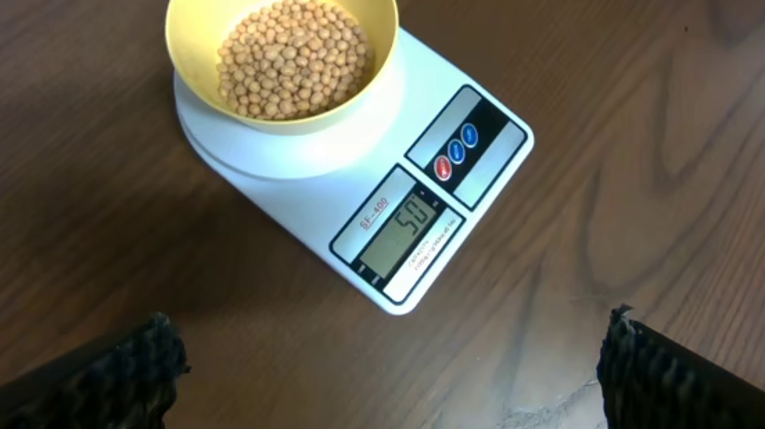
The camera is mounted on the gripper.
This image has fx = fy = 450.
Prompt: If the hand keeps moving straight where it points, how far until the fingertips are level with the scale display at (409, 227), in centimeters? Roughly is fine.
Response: Estimated 16 centimeters.

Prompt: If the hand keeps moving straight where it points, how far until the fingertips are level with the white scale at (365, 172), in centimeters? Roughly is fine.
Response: Estimated 18 centimeters.

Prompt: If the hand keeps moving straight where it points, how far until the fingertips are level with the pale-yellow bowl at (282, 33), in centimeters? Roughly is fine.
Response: Estimated 21 centimeters.

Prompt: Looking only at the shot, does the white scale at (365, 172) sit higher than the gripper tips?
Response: Yes.

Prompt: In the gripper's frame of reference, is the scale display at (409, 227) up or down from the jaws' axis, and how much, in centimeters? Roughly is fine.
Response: The gripper should go 7 centimeters down.

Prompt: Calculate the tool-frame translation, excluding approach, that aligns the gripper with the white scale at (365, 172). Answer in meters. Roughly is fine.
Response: Move the gripper 0.02 meters left and 0.04 meters down.

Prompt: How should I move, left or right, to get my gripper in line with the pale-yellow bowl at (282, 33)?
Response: My answer: left.

